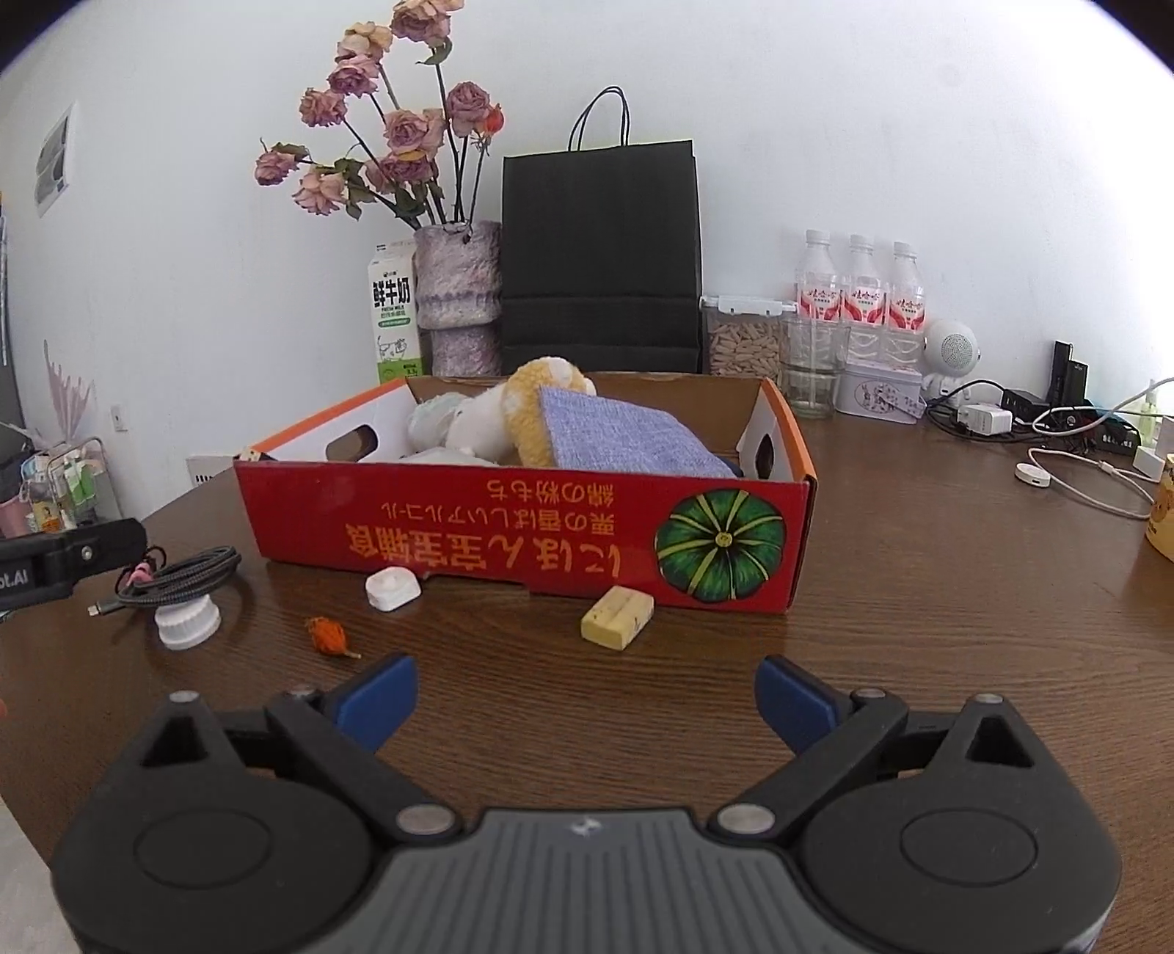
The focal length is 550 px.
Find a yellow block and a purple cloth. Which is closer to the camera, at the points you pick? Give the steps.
Yellow block: at (617, 617), depth ≈ 24.1 cm
Purple cloth: at (624, 441), depth ≈ 31.4 cm
Comparison: 24.1 < 31.4
Closer to the camera: yellow block
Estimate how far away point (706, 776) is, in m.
0.174
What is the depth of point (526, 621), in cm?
26.0
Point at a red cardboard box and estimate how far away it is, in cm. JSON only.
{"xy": [514, 529], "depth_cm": 25.9}
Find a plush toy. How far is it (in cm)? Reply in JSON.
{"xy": [514, 419], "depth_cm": 36.2}
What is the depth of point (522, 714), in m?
0.205
